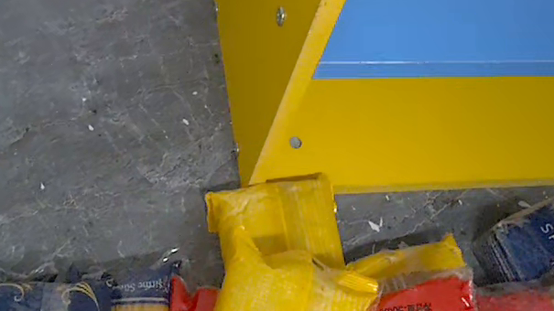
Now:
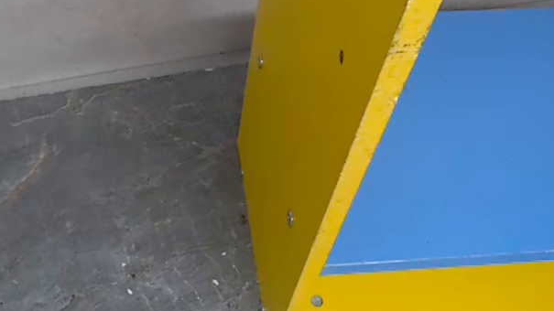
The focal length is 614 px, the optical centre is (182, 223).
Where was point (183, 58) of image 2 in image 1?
out of view
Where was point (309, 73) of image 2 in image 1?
out of view
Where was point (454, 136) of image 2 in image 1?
out of view
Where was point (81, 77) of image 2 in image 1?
out of view
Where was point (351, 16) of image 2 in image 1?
out of view
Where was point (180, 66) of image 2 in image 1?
out of view
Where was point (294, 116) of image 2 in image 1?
out of view
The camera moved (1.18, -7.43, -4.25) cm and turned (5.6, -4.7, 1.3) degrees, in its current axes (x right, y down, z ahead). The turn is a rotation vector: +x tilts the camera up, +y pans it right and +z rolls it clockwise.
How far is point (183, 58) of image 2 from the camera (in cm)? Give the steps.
Match in image 1: out of view, so can't triangulate
Depth ≈ 63.8 cm
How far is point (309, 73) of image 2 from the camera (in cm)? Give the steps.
Match in image 1: out of view, so can't triangulate
Depth ≈ 33.2 cm
